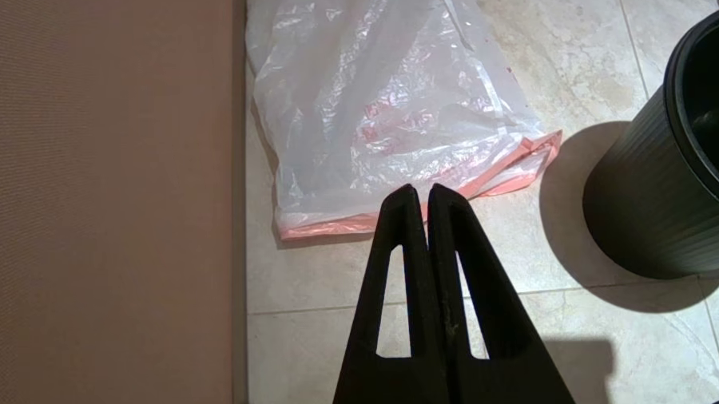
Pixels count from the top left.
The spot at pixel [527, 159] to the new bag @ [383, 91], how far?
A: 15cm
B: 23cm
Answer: B
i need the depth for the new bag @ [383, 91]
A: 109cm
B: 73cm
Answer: B
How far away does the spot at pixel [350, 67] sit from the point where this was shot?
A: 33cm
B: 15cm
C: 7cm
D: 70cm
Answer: D
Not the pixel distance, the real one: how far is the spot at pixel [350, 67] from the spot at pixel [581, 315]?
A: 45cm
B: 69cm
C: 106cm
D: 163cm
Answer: A
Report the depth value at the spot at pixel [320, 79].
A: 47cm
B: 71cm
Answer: B
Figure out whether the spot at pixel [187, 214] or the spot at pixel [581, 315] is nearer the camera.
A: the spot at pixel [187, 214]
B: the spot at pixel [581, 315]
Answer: A
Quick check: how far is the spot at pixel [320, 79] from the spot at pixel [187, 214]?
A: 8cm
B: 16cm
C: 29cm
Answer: C
